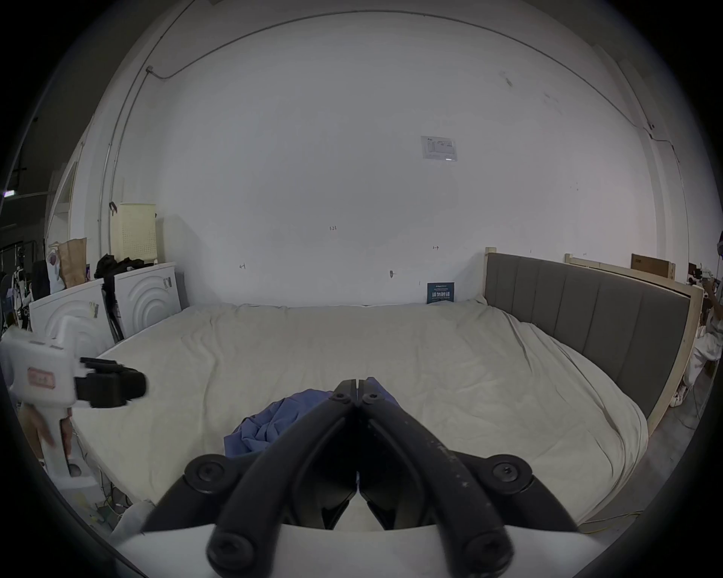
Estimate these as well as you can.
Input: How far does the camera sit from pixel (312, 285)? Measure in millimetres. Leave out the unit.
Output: 1290
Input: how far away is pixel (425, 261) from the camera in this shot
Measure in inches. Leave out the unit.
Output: 48.6
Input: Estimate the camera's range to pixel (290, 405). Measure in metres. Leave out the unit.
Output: 0.425
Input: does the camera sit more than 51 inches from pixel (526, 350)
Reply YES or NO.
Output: NO
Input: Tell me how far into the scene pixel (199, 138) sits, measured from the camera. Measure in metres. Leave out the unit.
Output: 1.074
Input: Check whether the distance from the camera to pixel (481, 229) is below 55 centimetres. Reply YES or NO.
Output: NO
